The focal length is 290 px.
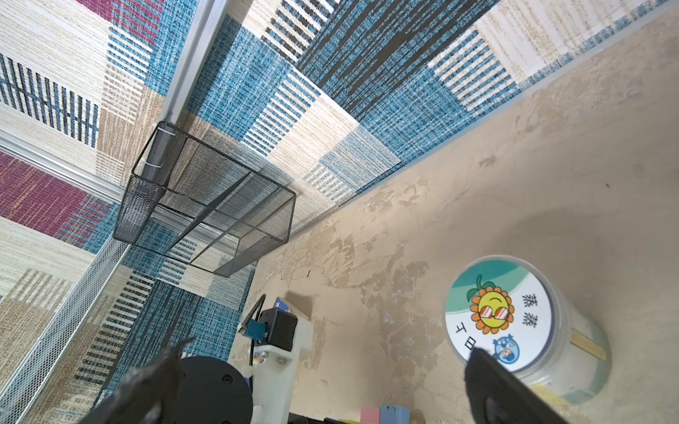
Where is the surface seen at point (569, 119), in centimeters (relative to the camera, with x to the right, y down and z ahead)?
(25.4, -9.7, 33.4)

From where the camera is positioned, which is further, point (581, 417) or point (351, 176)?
point (351, 176)

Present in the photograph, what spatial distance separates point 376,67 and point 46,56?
1.893ft

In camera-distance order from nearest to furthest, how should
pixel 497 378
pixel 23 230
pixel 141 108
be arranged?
pixel 497 378, pixel 141 108, pixel 23 230

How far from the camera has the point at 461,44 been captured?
0.394 metres

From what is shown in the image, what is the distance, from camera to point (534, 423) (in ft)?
0.230

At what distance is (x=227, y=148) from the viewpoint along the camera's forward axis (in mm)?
616

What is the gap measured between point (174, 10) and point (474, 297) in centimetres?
50.5

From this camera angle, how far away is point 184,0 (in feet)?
1.259

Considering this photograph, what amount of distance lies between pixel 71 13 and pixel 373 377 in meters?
0.665

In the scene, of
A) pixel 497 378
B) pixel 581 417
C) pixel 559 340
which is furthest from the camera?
pixel 581 417

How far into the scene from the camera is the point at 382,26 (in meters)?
0.389

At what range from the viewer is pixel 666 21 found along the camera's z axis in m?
0.301

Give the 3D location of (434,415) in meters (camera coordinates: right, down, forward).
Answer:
(0.095, 0.193, 0.309)

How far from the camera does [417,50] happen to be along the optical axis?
16.02 inches

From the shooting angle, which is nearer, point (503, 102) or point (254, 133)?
point (503, 102)

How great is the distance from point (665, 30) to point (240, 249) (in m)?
0.885

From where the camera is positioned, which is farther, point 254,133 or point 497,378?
point 254,133

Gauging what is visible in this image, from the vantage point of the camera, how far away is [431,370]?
33.3 cm

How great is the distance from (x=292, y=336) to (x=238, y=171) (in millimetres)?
437

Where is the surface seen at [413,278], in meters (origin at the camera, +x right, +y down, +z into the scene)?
(0.099, 0.085, 0.406)

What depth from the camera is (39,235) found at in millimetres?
662

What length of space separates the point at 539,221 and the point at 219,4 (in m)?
0.445
